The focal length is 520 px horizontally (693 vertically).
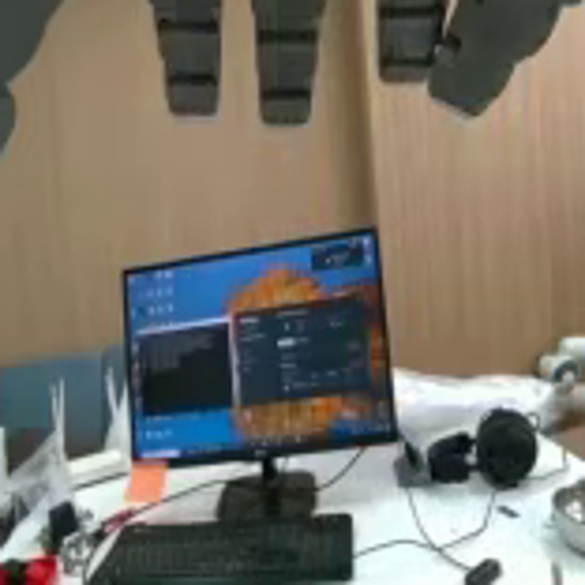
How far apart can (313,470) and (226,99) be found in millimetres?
1976

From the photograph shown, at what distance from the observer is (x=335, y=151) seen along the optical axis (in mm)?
2838

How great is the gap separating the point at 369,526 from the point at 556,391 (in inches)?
21.64

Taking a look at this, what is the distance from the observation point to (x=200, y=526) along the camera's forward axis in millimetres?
980

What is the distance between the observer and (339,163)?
9.324 ft

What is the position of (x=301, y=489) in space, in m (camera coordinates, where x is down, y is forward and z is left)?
(0.309, 1.081, -0.018)

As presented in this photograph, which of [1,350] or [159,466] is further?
[1,350]

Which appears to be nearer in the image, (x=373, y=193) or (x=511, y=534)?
(x=511, y=534)

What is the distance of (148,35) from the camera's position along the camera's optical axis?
2729 mm

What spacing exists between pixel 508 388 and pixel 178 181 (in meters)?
2.025

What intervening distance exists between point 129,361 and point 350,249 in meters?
0.503

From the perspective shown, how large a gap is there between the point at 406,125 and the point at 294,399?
184.4cm

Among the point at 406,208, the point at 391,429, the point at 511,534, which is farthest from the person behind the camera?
the point at 406,208

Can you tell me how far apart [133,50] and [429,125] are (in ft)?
5.255

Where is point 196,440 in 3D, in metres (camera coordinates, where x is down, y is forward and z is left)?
(0.232, 1.066, 0.200)

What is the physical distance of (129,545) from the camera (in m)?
0.950

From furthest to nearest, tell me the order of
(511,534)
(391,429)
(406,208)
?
(406,208)
(391,429)
(511,534)

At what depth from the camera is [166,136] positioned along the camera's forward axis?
2.756 meters

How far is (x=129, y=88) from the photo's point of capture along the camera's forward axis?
8.960ft

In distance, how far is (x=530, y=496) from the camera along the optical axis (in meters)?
0.977

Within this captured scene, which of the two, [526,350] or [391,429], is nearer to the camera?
[391,429]

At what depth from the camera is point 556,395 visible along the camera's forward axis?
1.204 metres

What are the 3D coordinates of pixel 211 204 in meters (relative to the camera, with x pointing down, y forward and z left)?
(-0.364, 2.789, 0.443)
